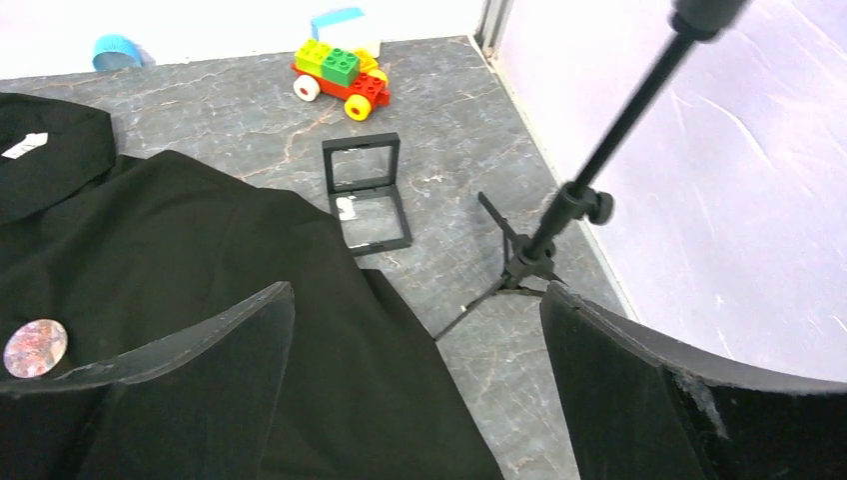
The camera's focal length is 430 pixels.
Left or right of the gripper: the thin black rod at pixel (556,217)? right
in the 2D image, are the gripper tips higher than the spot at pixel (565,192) no
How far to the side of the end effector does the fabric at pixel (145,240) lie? left by 24.7 cm
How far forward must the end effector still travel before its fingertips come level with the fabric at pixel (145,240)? 16.2 cm
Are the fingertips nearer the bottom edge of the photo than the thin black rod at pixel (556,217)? yes
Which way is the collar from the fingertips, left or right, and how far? left by 33.2 cm
